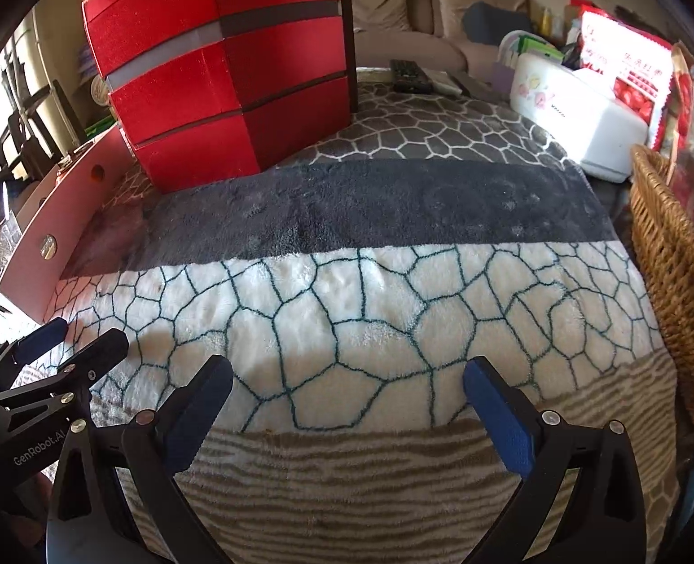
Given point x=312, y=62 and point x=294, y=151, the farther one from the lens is point x=294, y=151.
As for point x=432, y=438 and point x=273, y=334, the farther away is point x=273, y=334.
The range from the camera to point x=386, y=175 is 18.9 cm.
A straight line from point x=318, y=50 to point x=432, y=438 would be 26.2 cm long.
